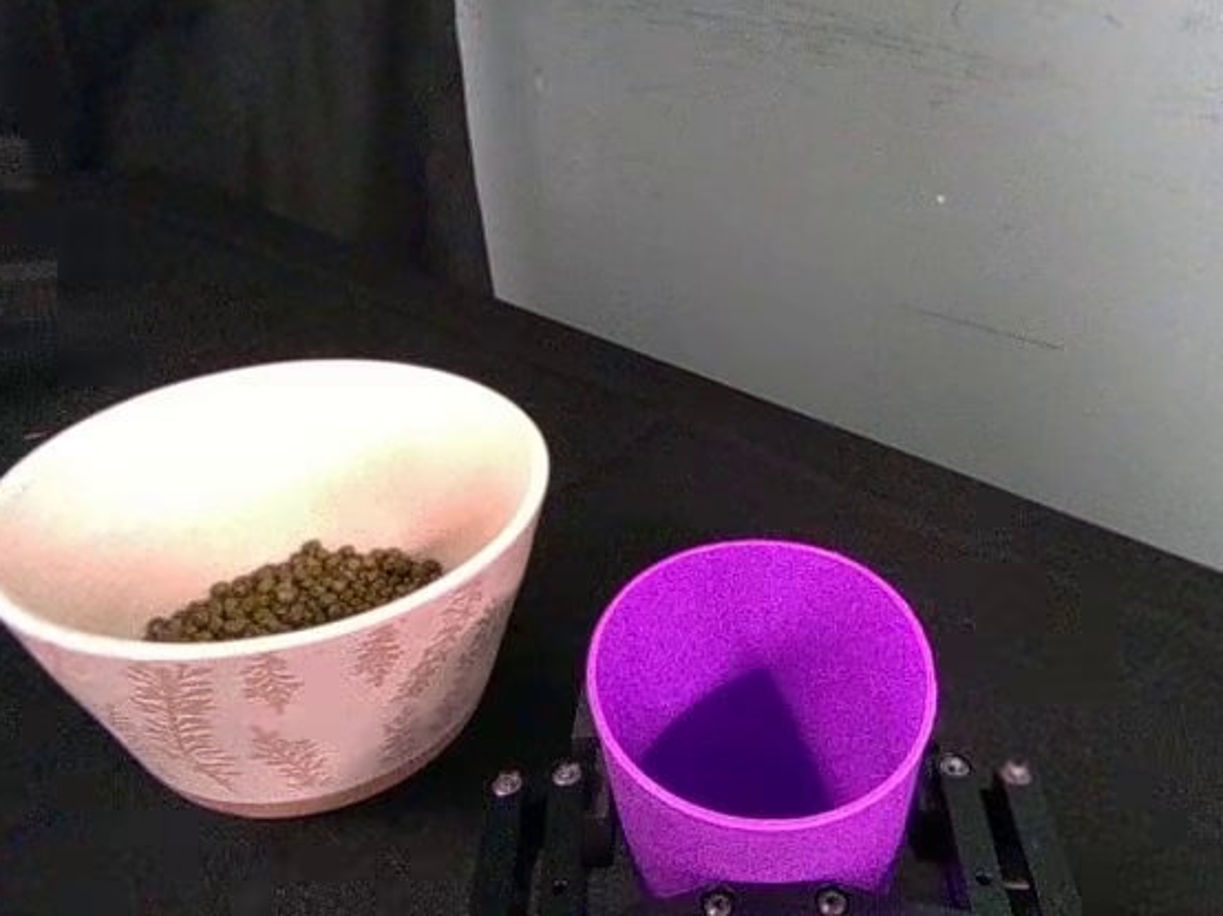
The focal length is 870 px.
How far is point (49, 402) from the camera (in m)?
0.412
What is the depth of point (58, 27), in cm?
69.9
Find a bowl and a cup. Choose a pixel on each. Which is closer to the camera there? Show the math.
Bowl: pixel (195, 484), depth ≈ 26.2 cm
Cup: pixel (764, 689), depth ≈ 16.2 cm
Comparison: 16.2 < 26.2
Answer: cup
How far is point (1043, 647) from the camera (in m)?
0.300
